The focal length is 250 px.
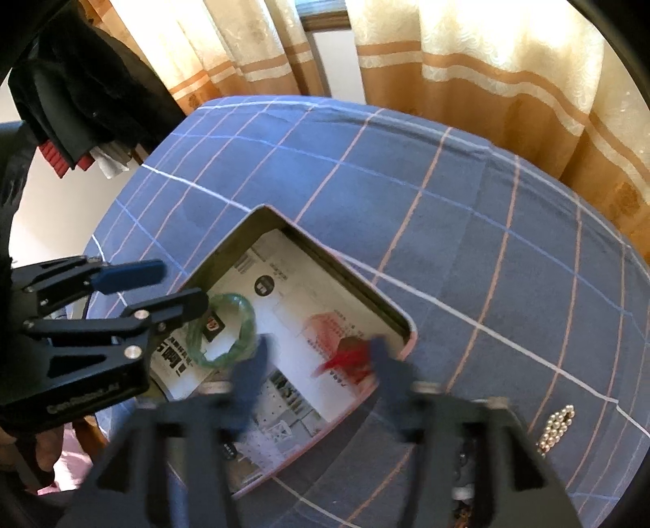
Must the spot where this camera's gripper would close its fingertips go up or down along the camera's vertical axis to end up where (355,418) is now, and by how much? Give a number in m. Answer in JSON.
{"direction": "down", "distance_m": 0.063}

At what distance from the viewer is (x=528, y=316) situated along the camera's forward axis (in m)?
0.142

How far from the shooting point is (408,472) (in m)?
0.127

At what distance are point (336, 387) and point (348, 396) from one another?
0.42 inches

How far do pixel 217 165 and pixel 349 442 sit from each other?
0.345 m

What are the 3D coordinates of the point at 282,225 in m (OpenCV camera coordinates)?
(-0.031, -0.044, 0.210)

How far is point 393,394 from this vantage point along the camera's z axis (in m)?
0.076

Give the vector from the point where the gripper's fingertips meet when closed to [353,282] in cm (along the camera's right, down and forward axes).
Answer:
(2.2, -3.3, 3.3)

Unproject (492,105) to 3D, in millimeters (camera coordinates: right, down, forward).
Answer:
(371, -365, 336)

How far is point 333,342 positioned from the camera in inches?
6.96

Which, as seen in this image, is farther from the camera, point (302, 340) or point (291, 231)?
point (291, 231)

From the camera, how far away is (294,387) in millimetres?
171

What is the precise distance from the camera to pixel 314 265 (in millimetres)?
202

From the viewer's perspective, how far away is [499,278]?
0.524 ft

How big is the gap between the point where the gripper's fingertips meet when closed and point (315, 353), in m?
0.052

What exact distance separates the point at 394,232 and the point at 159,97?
109.4cm

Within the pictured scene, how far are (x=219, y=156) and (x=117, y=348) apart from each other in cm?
30.9

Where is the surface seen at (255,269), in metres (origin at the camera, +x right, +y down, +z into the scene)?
(-0.056, -0.006, 0.215)

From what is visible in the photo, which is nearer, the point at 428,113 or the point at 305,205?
the point at 305,205

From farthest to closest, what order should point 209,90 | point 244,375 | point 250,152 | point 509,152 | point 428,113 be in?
point 209,90 > point 428,113 > point 250,152 > point 509,152 > point 244,375

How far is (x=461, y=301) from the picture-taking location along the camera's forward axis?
0.536ft

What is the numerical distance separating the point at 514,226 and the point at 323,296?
0.183m

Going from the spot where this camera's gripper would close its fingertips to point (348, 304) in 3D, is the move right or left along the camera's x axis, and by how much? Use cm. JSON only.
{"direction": "right", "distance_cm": 2.1}

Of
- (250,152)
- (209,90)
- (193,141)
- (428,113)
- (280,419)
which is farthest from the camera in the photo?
(209,90)

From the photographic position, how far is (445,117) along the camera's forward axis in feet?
1.419

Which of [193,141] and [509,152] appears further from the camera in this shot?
[193,141]
